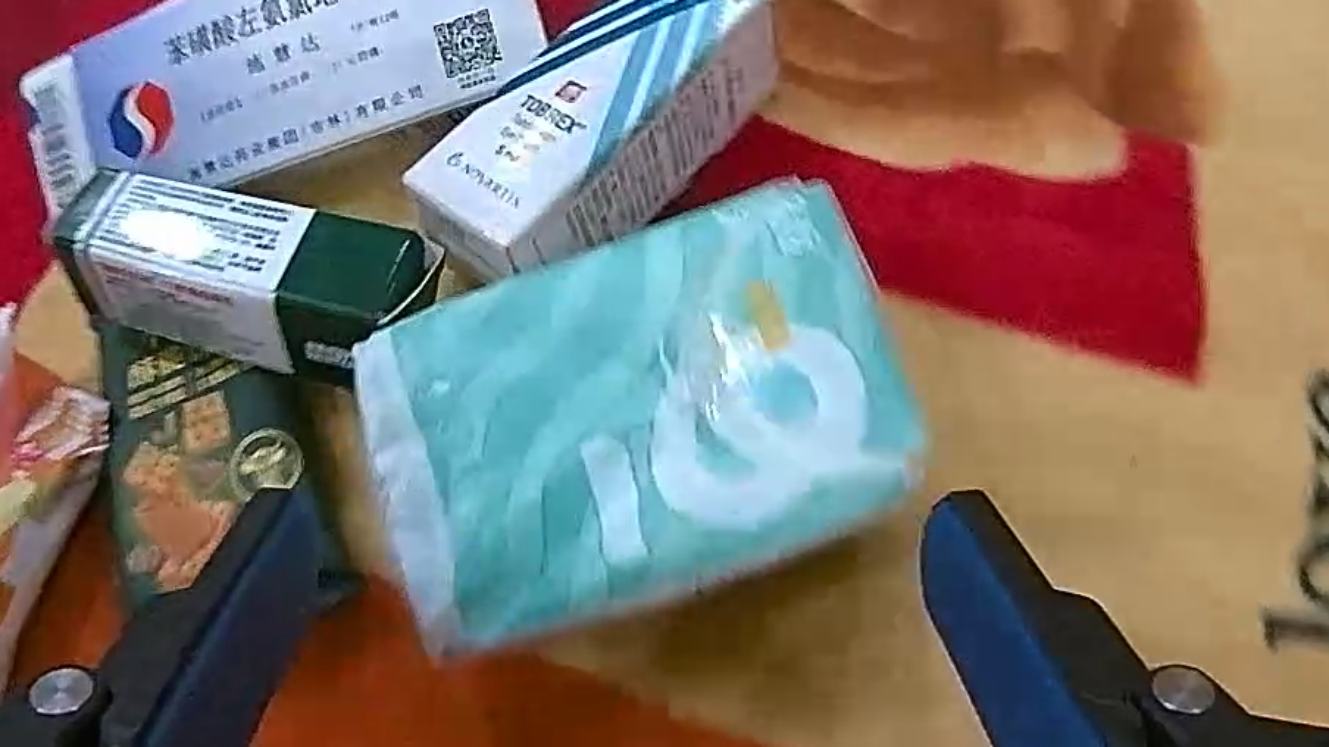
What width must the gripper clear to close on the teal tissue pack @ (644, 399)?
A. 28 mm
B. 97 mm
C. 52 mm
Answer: C
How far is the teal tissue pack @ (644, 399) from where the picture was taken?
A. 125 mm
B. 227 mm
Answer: A
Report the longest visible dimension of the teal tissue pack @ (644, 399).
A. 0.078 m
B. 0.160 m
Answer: A
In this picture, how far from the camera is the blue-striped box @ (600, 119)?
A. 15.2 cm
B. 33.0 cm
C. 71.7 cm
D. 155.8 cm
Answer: A
